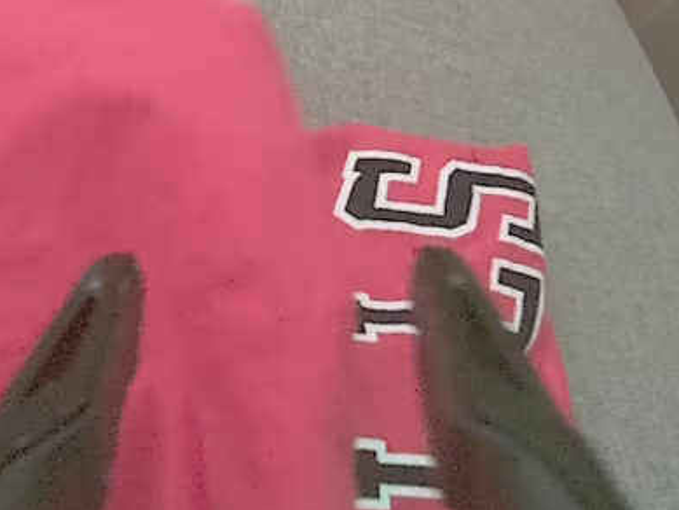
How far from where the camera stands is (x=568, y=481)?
79mm

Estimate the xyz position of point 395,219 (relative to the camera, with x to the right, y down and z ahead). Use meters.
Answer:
(0.013, -0.009, 0.202)

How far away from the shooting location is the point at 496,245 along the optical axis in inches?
8.47

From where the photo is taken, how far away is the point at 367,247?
0.19m

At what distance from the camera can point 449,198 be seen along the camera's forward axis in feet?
0.70

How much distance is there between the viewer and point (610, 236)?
0.28 m

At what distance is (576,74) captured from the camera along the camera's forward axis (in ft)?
1.10

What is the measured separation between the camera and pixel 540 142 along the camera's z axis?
29.8 centimetres

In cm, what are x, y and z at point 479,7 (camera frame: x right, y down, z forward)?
(5.3, -9.4, 32.7)

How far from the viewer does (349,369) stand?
0.17m

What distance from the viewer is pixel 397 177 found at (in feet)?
0.69
